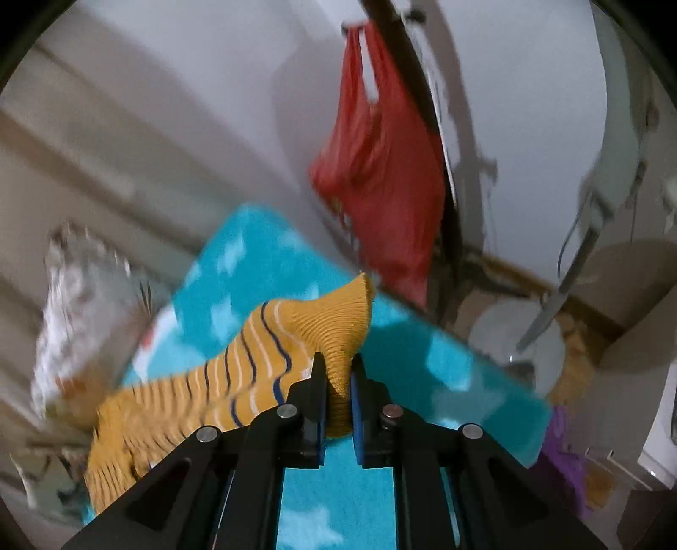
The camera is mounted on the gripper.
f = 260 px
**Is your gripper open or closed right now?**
Closed on fabric

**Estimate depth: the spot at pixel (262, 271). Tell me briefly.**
Somewhere near 31.5 centimetres.

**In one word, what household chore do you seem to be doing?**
Laundry

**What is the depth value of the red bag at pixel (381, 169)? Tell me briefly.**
It's 38.5 centimetres away.

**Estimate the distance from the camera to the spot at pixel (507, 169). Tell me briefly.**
Roughly 52.1 centimetres.

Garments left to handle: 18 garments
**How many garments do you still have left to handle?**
18 garments

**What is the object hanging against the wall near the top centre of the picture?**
A red plastic bag

